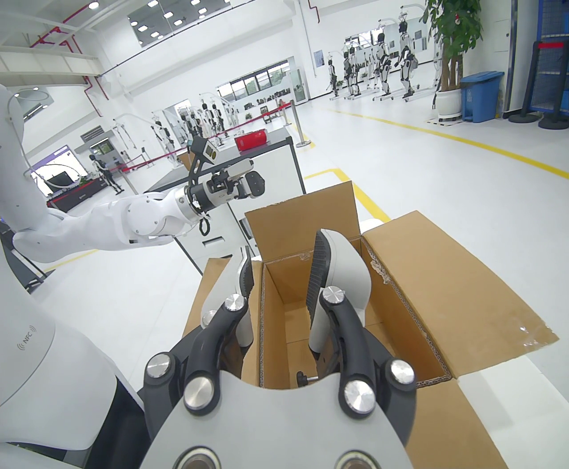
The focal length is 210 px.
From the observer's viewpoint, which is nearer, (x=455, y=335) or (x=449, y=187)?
(x=455, y=335)

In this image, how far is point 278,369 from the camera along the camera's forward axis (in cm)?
37.6

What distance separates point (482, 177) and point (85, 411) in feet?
8.505

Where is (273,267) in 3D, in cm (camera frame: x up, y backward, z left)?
(-7.3, -48.7, 1.6)

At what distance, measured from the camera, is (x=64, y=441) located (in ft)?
1.075

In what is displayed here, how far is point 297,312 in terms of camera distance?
53.0 centimetres

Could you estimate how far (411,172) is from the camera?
2.071m

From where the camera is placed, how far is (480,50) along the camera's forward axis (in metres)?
2.284

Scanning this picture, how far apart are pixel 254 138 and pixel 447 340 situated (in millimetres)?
909

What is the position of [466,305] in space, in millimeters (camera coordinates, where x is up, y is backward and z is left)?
(-89, -271, -240)

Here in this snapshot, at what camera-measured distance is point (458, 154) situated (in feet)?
6.968

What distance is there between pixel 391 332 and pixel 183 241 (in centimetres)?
96.6

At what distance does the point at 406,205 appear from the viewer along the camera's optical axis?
170.5 cm

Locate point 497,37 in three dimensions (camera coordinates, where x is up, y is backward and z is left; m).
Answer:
(2.221, -2.053, -2.415)

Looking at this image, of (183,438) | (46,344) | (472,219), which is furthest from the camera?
(472,219)

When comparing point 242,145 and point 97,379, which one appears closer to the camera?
point 97,379

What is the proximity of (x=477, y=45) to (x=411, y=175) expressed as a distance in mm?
2052

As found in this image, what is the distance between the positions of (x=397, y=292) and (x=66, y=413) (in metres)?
0.585

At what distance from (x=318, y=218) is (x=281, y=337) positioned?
255 mm

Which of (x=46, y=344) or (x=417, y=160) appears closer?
(x=46, y=344)

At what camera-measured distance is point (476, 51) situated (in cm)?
232.5

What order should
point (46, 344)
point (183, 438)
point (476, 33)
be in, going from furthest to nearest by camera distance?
point (476, 33) > point (46, 344) > point (183, 438)

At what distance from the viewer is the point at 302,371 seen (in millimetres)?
425
